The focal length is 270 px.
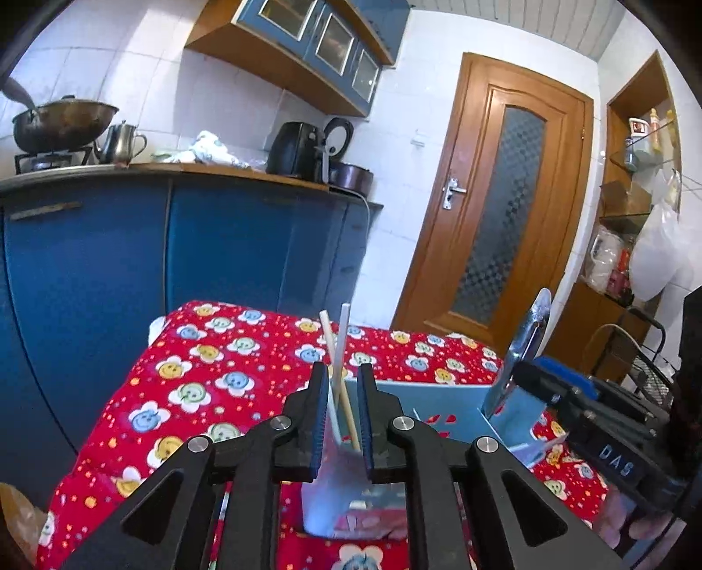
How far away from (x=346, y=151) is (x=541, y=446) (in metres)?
1.73

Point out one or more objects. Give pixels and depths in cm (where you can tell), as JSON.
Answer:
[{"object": "metal spoon", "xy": [522, 347], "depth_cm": 15.4}, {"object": "wooden chopstick", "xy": [336, 368]}, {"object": "white chopstick", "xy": [340, 347]}, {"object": "light blue utensil holder", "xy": [421, 408], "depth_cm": 17.4}]

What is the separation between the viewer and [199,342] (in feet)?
0.98

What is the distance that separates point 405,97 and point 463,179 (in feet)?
2.06

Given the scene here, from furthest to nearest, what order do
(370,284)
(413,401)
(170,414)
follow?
(370,284) → (170,414) → (413,401)

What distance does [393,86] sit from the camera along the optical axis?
49.77 inches

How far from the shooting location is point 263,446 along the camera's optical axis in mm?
65

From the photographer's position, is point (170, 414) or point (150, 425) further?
point (170, 414)

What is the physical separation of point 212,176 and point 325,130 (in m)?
0.99

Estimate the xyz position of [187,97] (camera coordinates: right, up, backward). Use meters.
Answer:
(-0.616, 0.795, -0.700)

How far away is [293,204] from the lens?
33.12 inches

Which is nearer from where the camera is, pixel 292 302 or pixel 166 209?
pixel 166 209

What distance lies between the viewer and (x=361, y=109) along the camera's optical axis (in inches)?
50.46

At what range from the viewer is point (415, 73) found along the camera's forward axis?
118.0 cm

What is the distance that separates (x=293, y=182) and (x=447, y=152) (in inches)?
39.16

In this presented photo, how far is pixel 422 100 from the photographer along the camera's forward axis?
1230 mm

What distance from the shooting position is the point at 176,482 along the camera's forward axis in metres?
0.05

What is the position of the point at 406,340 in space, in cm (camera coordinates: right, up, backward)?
(10.3, -6.8, -44.5)
